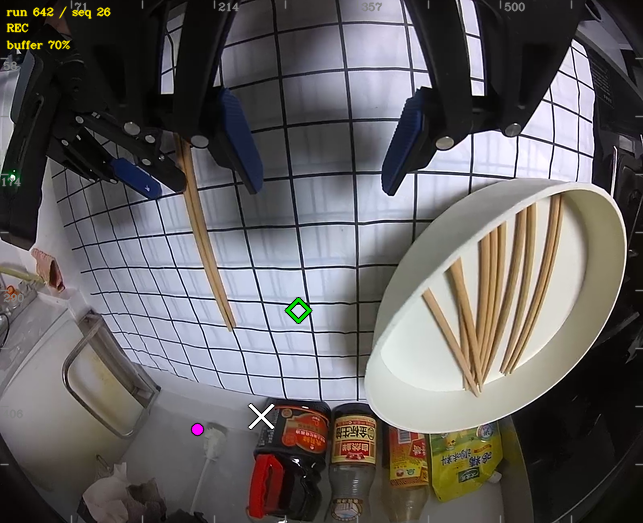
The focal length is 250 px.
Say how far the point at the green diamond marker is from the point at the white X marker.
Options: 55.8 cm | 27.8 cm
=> 27.8 cm
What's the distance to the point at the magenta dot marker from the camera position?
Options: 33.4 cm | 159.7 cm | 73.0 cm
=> 33.4 cm
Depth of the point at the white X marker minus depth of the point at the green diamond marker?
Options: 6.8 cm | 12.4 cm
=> 12.4 cm
